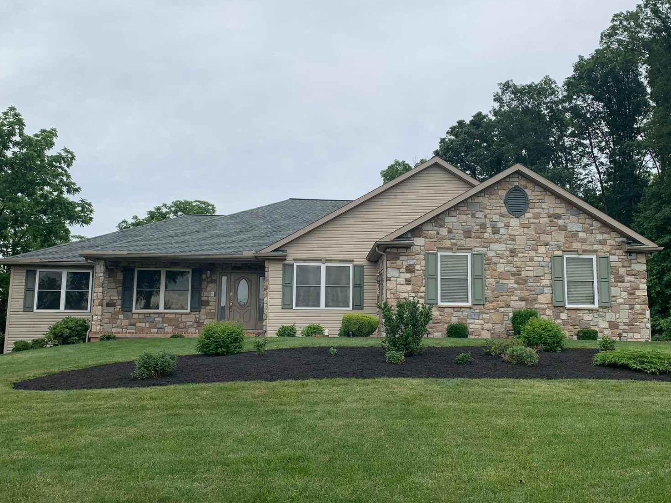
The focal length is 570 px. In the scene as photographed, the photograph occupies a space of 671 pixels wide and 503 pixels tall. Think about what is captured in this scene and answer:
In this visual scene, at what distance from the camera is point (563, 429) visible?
21.6 feet

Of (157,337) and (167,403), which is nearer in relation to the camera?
(167,403)

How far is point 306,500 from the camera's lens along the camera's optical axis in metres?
4.70

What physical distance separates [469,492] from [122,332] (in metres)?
16.9

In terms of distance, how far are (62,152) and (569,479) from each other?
28370mm

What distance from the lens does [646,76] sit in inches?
1250

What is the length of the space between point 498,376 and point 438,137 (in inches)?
1230

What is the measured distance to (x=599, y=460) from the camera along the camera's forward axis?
18.0ft

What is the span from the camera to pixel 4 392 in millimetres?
9896

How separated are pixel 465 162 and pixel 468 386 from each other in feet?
96.7

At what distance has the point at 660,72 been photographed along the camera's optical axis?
30.0 metres

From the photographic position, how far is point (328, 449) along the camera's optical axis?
19.7 ft

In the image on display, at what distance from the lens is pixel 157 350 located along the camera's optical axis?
14.2m

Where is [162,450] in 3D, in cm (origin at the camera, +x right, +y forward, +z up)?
(-183, 613, -211)

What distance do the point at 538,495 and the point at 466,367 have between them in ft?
19.4

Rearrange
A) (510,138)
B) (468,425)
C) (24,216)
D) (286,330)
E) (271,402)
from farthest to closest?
(510,138), (24,216), (286,330), (271,402), (468,425)

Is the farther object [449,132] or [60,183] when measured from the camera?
[449,132]

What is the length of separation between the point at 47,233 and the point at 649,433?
28147mm

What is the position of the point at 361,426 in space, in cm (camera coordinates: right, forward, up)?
(32, 684, -213)

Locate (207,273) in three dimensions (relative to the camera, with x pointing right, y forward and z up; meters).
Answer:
(-4.40, 19.82, -0.76)

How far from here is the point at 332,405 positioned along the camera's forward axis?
26.2ft

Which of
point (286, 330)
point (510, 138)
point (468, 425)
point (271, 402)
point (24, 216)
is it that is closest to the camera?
point (468, 425)

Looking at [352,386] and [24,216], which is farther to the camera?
[24,216]
